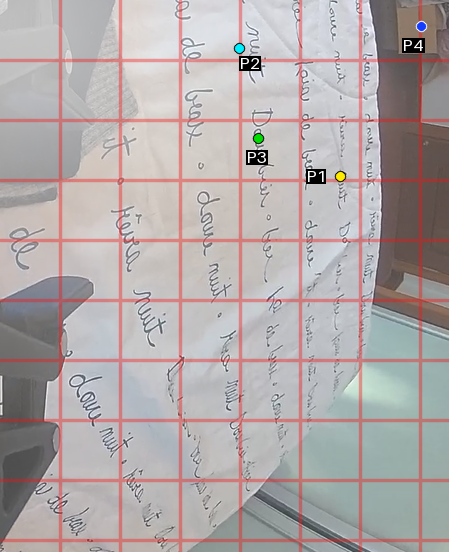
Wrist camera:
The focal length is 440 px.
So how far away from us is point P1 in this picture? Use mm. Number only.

451

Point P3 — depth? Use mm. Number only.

332

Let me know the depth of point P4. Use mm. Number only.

1493

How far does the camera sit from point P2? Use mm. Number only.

284

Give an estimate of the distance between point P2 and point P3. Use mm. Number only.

74

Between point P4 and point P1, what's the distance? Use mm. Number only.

1551

